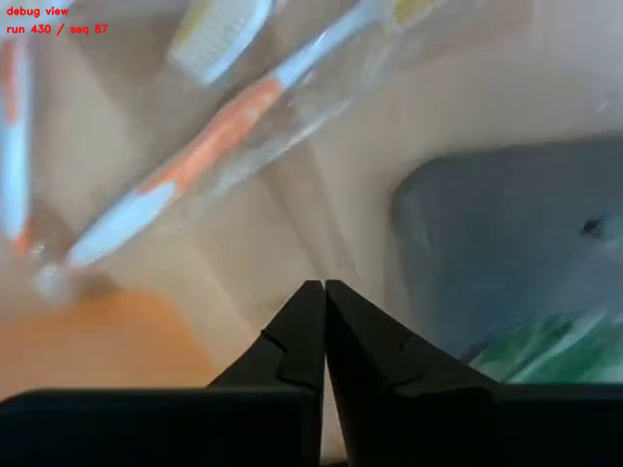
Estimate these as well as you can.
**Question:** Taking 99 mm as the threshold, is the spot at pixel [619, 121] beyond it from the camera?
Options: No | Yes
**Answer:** Yes

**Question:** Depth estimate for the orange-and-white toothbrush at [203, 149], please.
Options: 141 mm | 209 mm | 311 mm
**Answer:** 141 mm

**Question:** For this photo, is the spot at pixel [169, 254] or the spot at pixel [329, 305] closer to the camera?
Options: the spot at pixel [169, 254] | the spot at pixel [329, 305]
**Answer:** the spot at pixel [329, 305]

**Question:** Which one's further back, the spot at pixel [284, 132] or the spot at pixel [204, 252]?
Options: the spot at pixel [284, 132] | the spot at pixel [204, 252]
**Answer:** the spot at pixel [204, 252]

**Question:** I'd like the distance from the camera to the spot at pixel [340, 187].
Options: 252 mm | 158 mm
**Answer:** 158 mm

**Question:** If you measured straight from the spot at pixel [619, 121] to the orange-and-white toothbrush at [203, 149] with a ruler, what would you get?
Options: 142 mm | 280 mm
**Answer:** 142 mm

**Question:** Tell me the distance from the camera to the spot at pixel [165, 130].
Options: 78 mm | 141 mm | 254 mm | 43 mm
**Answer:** 141 mm

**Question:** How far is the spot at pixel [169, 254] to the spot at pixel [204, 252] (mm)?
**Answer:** 15 mm.

